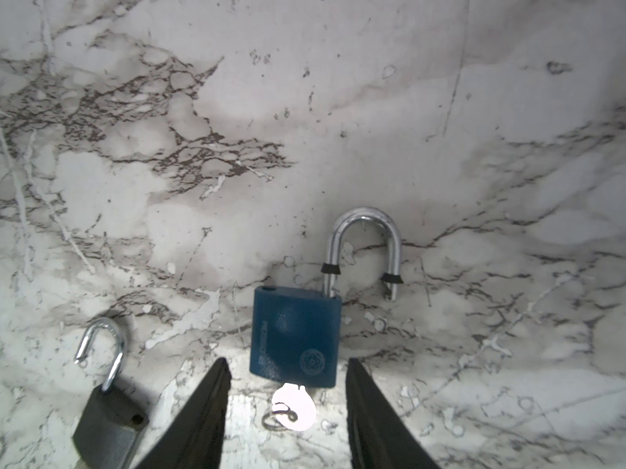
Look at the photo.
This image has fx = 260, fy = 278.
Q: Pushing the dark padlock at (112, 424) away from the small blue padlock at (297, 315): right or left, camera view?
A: left
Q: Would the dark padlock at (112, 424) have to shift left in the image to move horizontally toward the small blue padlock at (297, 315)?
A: no
